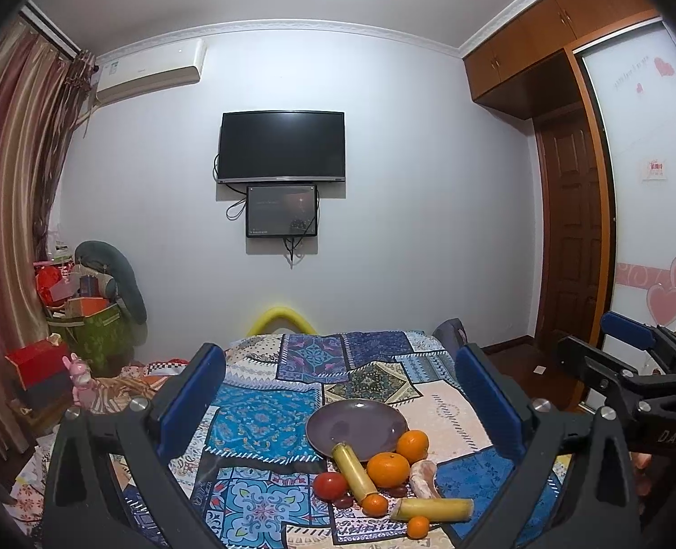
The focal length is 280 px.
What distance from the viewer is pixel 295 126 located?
54.88 inches

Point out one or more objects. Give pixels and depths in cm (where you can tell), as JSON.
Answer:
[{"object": "empty purple plate", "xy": [356, 427], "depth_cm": 49.4}, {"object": "green bin", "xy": [91, 325]}, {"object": "wooden door", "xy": [570, 228], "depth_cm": 152.7}, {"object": "red tomato", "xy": [330, 485], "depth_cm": 31.4}, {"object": "TV", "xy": [281, 147], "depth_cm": 139.6}, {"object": "patchwork quilt", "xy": [268, 408], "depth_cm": 54.8}]

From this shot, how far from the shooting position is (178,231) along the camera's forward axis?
1411mm

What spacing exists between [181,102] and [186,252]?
972 mm

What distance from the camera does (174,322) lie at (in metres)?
1.47

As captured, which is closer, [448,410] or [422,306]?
[448,410]

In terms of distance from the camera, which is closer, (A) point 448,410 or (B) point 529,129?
(A) point 448,410

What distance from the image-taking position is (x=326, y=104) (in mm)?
1475

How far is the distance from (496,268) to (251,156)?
1847 mm

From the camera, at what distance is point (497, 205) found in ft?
5.87

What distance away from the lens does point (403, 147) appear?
1.60m

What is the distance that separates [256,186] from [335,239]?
54.4cm

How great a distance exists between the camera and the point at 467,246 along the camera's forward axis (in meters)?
1.77

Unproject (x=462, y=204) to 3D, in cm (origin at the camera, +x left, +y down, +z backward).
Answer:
(-85.5, -48.0, -172.6)

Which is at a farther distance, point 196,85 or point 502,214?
point 502,214

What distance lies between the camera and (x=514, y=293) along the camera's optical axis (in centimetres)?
192.7

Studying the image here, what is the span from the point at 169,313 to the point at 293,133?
1.29m

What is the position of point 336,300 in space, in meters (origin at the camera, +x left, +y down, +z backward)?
(0.007, 0.156, -1.644)
